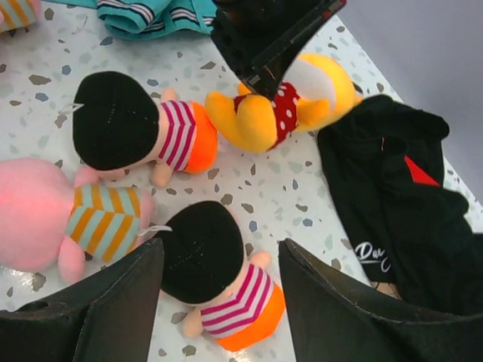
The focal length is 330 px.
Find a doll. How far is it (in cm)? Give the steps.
Location: (209, 274)
Edges: (184, 209), (252, 344)
Size in the image = √((252 − 184)² + (344 − 209)²) = 151 px
Actual size ≈ 16.0 cm
Depth = focal length × actual size ÷ size in the image = 330 × 16.0 ÷ 151 = 35.0 cm
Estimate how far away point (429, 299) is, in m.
0.437
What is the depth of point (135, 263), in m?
0.108
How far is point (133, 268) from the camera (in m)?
0.104
